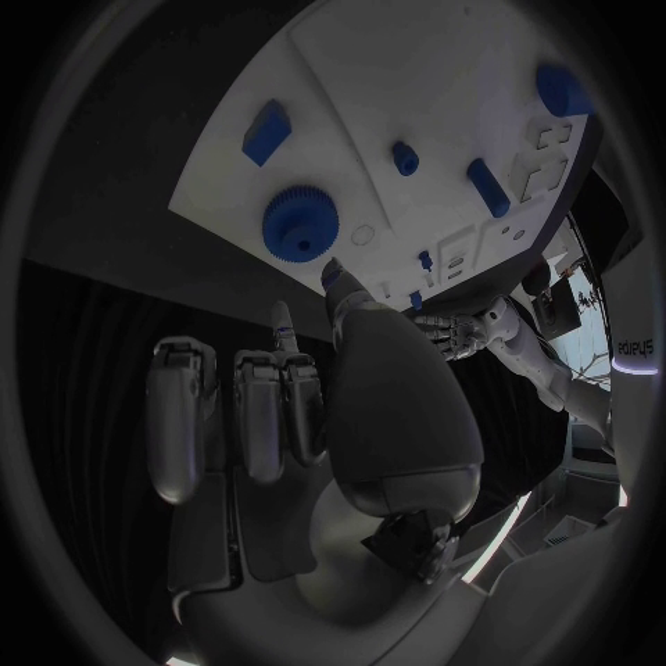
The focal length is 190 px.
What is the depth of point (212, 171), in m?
0.088
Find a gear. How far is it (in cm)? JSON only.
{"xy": [299, 224], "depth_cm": 12.1}
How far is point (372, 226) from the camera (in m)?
0.165
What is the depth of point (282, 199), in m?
0.114
